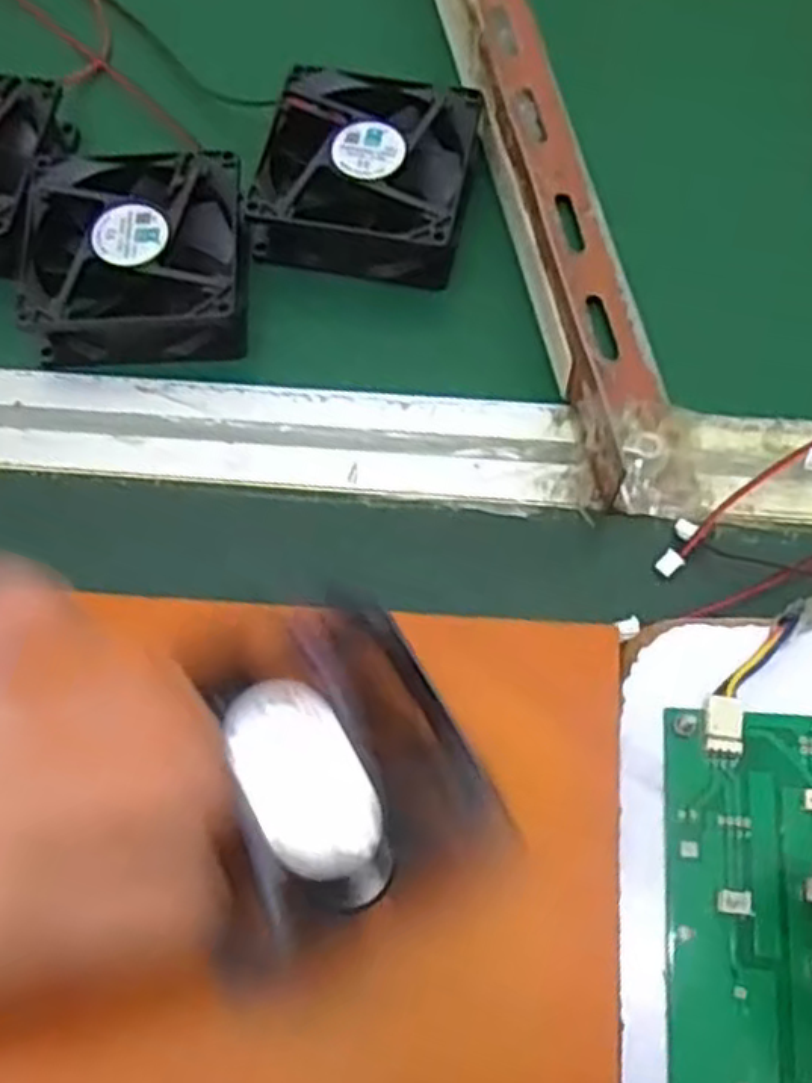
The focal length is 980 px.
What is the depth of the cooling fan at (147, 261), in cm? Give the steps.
Endpoints: (18, 261), (248, 261)
Actual size: about 8.8 cm
Size in the image = 248 - 18 = 230 px
Distance from the camera = focal length * actual size / size in the image = 980 * 8.8 / 230 = 37.5 cm
